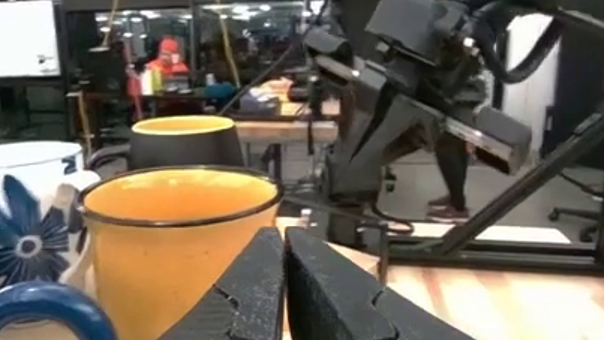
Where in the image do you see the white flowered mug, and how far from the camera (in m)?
(15, 211), 0.234 m

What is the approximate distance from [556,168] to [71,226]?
2.182 feet

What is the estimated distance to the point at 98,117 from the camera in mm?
4355

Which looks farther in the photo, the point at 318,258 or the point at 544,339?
the point at 544,339

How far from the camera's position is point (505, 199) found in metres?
0.739

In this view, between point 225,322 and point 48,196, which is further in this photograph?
point 48,196

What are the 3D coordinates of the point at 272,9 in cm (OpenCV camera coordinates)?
(-31.5, -161.5, 486.9)

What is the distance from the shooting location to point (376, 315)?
0.223 ft

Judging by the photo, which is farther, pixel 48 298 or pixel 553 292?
pixel 553 292

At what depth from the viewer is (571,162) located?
71.5 cm

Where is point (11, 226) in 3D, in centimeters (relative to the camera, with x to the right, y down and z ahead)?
(-15.2, 3.0, 23.5)

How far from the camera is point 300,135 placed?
6.965ft

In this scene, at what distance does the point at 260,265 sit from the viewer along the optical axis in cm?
8.4

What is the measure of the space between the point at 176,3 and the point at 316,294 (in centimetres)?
503.5

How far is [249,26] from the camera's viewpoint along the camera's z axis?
4851 millimetres

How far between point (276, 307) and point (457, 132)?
1.098 feet

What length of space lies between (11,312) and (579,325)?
64.0cm

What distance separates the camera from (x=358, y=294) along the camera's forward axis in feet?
0.243
